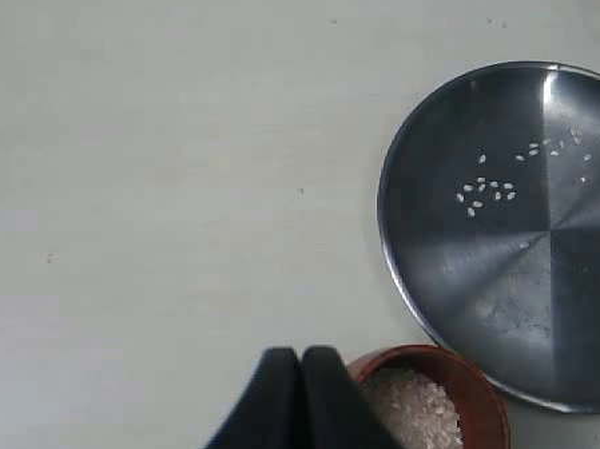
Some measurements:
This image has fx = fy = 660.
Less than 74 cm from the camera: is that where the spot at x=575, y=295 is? Yes
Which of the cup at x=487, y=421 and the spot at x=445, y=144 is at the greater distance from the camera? spot at x=445, y=144
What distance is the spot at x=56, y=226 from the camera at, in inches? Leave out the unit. 13.5
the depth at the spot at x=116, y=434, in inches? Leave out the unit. 12.2
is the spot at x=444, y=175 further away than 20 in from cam No
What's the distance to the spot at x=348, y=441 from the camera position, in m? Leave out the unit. 0.084
